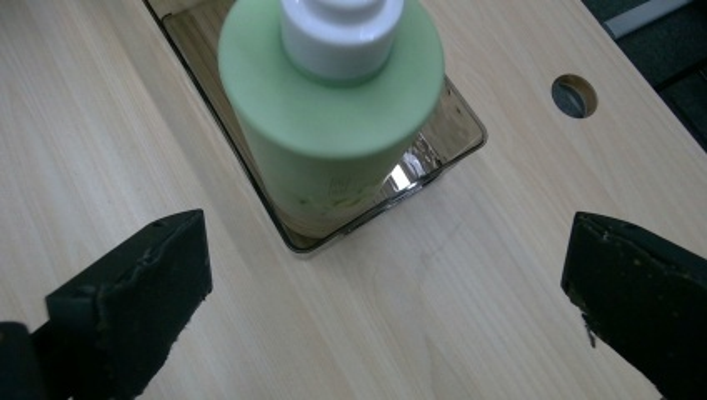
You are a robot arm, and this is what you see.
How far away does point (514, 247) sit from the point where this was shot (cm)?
It's 31.0cm away.
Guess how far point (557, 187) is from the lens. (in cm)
Approximately 32.9cm.
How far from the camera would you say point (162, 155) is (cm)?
Roughly 29.8cm.
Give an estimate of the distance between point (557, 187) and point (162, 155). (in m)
That's roughly 0.346m.
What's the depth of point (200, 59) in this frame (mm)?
322mm from the camera.
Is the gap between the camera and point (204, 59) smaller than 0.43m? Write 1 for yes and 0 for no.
1
